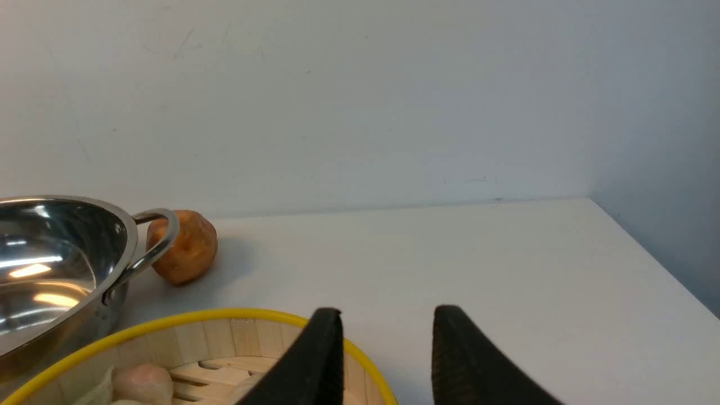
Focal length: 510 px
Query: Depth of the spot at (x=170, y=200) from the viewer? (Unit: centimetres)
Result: 57.2 cm.
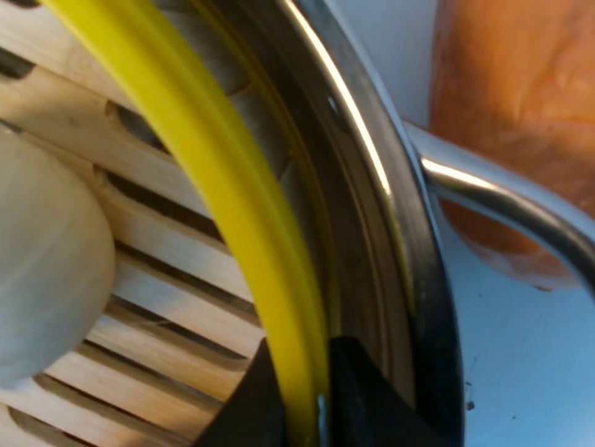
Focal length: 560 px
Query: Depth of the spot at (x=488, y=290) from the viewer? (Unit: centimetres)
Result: 16.3 cm.
